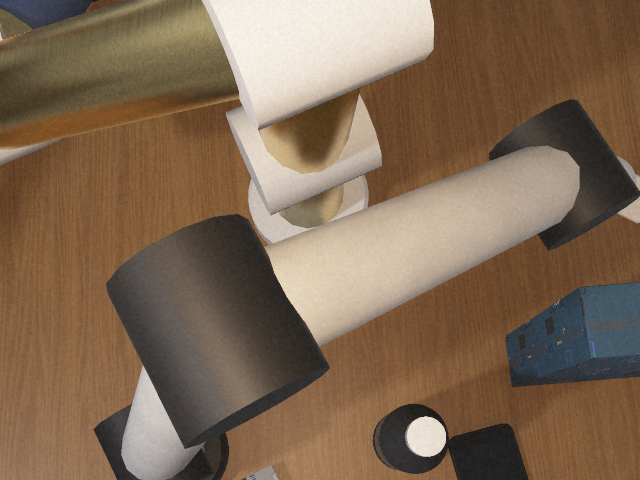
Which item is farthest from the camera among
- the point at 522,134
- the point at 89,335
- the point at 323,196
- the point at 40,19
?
the point at 89,335

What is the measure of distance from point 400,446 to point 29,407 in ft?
1.364

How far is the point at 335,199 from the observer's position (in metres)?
0.828

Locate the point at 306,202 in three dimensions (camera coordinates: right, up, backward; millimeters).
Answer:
(-13, 36, -792)

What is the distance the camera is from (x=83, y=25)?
0.517 metres

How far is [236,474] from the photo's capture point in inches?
33.69

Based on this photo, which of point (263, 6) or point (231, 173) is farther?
point (231, 173)

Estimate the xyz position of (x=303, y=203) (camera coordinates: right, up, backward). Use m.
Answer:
(-0.016, 0.035, -0.796)

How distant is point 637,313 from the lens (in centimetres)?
61.5

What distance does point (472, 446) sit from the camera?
852 mm

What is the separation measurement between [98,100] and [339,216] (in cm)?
40.3

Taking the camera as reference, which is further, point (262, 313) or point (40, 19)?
point (40, 19)

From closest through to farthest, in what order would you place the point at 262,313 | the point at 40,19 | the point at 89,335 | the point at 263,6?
the point at 262,313
the point at 263,6
the point at 40,19
the point at 89,335

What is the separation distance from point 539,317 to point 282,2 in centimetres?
43.0

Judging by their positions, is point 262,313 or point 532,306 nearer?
point 262,313

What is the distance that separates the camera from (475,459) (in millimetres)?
848

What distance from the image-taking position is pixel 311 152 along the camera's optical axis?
63.5 cm

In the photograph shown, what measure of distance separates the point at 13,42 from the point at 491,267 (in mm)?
550

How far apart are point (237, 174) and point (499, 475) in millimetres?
427

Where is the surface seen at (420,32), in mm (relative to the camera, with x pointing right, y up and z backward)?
(54, 112, -448)

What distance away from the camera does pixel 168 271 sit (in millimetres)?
363

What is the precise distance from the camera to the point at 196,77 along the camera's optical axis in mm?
483

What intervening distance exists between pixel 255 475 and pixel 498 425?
0.834 ft
